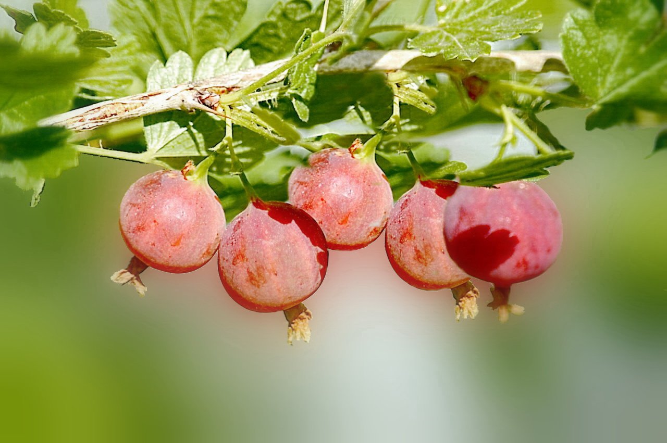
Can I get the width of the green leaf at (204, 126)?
20 mm.
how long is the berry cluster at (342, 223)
60 mm.
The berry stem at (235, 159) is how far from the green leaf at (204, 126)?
15 mm.
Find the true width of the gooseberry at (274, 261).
15 mm.
